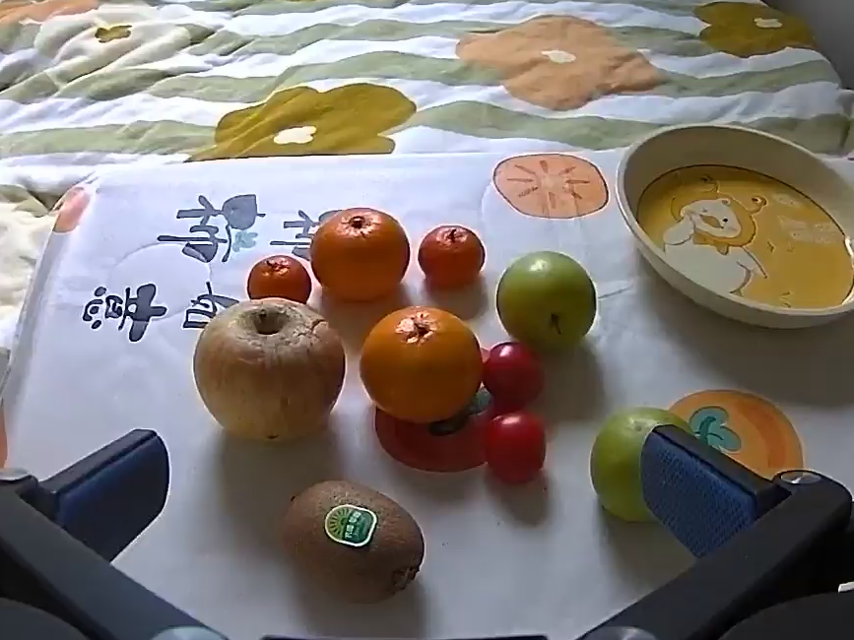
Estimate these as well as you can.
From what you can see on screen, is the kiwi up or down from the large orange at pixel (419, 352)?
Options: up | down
down
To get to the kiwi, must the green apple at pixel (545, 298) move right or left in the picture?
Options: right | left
left
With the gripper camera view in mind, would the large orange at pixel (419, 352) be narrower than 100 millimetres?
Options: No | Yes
Yes
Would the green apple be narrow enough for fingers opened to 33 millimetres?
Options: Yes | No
No
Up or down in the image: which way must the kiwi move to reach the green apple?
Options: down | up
up
